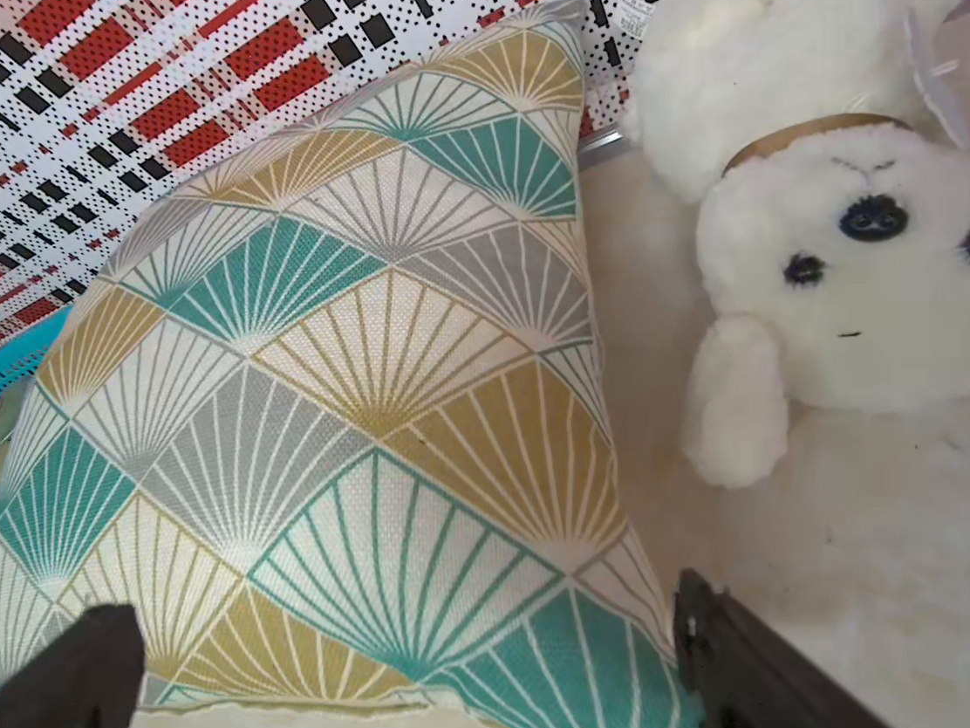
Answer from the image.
1. Along the gripper's pointing direction, how far is the fingertip plane from the pillow at (314, 447), in millimeters?
117
2. how far left or right do the fingers have to go to be in line with the pillow at (314, 447)
I need it in millimeters. Count right as positive.
-35
